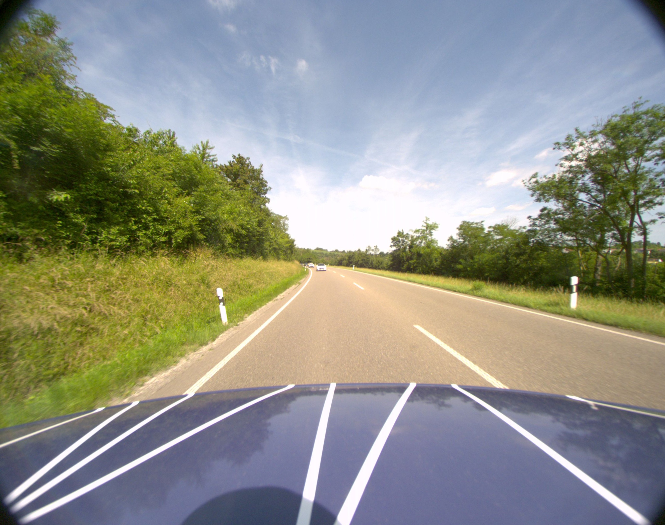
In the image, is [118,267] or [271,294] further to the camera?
[271,294]

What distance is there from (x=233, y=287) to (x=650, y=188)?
84.8 feet

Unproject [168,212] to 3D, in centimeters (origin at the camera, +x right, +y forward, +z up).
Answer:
(-752, 1094, 230)

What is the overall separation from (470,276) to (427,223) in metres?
13.9

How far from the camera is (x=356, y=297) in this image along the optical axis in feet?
36.3

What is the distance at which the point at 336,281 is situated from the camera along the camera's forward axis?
20862 mm

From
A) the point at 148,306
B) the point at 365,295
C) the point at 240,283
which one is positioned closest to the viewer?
the point at 148,306

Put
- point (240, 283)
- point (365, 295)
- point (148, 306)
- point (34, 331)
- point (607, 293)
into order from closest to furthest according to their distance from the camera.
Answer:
point (34, 331) → point (148, 306) → point (365, 295) → point (240, 283) → point (607, 293)

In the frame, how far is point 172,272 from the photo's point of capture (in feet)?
27.2

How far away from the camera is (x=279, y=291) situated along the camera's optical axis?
43.6ft

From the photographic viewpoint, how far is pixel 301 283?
64.8 ft

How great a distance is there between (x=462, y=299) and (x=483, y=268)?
29.0m

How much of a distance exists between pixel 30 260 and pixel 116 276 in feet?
5.15

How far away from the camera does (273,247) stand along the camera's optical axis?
3166cm

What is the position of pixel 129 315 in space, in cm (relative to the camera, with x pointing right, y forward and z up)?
(-490, 572, -128)

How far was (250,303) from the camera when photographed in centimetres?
954

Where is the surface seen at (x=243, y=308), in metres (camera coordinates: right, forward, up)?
(-3.15, 8.42, -1.66)

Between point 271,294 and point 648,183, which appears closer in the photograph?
point 271,294

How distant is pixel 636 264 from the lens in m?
19.0

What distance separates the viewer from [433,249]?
146 ft

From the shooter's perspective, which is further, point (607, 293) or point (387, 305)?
point (607, 293)

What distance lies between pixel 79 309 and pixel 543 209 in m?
34.3

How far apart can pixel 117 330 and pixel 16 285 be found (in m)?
2.18
